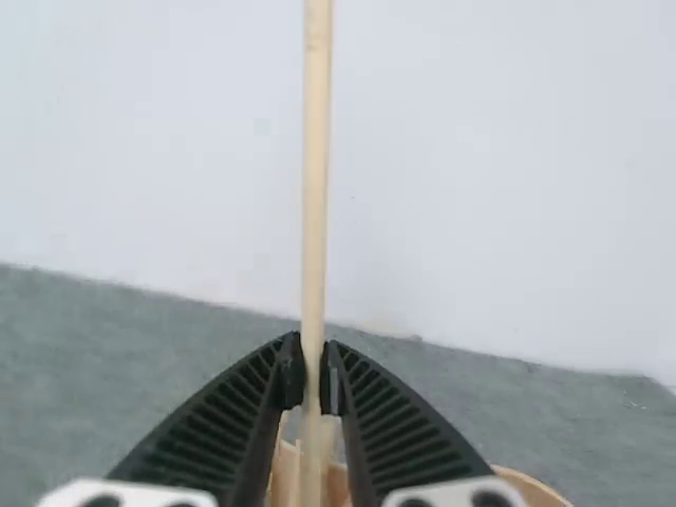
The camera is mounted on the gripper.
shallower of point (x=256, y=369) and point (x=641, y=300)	Point (x=256, y=369).
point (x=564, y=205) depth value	44 cm.
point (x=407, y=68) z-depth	37 cm.
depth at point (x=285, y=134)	40 cm.
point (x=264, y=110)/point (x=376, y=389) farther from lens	Point (x=264, y=110).
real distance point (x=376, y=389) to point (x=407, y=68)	32 cm.
